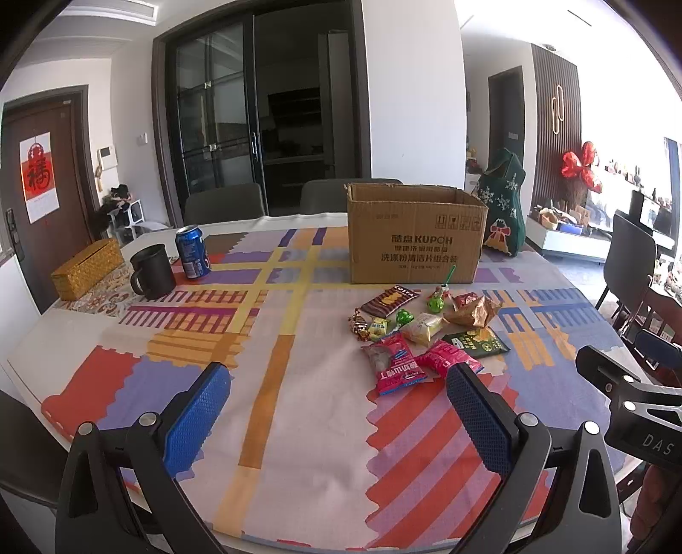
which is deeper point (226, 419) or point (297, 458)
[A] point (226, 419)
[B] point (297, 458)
A
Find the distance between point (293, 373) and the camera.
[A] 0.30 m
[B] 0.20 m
A
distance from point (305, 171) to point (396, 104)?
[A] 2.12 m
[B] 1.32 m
A
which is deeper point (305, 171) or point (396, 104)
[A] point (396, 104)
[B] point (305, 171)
B
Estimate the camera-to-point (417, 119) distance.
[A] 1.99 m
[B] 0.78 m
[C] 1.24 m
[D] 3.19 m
C
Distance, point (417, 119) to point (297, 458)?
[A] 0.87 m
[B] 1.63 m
B
